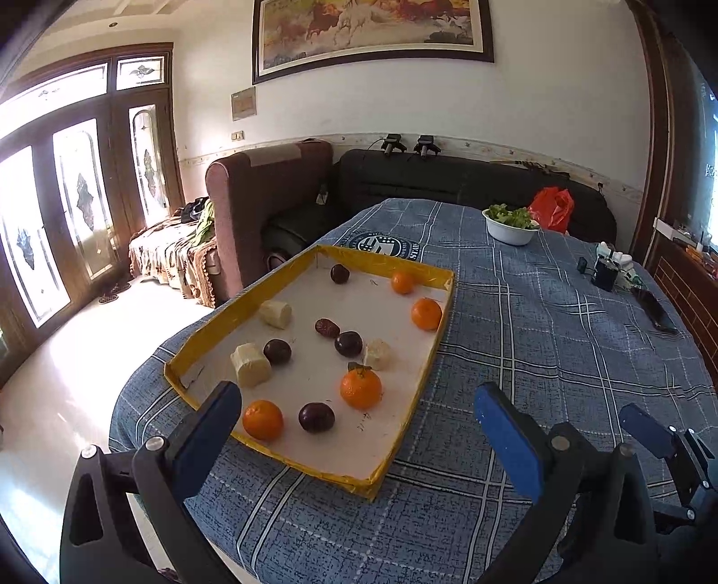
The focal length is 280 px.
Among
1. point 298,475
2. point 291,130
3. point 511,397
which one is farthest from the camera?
point 291,130

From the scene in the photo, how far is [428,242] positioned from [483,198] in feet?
3.600

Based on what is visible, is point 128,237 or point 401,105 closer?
point 401,105

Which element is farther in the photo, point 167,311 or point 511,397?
point 167,311

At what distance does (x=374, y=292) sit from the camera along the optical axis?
403 mm

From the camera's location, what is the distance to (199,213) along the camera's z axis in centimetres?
200.8

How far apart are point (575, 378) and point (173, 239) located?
2259mm

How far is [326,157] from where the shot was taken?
1772 mm

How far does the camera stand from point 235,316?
31.3 centimetres

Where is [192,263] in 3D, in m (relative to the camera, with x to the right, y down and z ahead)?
(-1.063, -0.249, 1.533)

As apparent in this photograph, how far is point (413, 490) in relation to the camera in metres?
0.173

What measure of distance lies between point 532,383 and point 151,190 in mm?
3504

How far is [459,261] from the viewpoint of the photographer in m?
0.466

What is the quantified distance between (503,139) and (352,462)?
74.20 inches

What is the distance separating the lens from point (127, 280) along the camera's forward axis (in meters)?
2.076

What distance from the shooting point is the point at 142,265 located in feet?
6.249

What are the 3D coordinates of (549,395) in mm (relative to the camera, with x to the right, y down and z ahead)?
(210, 102, 238)
